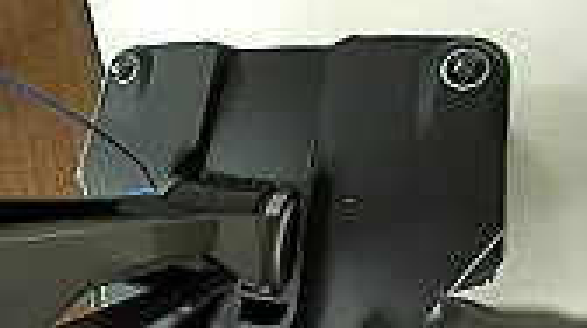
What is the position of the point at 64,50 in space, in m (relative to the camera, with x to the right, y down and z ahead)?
(-0.674, -0.334, 0.931)

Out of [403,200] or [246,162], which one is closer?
[403,200]

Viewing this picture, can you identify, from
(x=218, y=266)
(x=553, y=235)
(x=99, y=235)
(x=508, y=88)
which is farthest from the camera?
(x=553, y=235)

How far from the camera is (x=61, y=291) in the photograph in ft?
0.527

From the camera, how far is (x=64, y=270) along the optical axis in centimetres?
16.1

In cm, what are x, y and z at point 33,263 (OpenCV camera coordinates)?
(-12.3, 4.8, 14.9)

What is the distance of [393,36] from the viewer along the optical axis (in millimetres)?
435

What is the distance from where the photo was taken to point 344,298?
0.384 meters

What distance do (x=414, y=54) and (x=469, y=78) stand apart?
0.254ft

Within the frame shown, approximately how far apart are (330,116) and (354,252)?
0.183m

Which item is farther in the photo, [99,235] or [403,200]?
[403,200]

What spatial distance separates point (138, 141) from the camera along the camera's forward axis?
52.8cm

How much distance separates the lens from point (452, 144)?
392 mm

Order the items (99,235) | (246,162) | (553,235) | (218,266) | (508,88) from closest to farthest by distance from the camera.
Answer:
(99,235), (218,266), (508,88), (246,162), (553,235)

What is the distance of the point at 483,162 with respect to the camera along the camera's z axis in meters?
0.379

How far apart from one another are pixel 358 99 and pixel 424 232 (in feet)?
0.628

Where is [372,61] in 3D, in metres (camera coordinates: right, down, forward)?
(0.110, -0.142, 0.438)

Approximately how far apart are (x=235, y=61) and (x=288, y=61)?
95 millimetres

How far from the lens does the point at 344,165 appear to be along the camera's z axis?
416 mm

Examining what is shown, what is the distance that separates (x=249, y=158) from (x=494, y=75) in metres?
0.347

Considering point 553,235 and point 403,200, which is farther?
point 553,235

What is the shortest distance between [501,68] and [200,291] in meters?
0.429

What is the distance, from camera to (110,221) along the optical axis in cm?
20.3
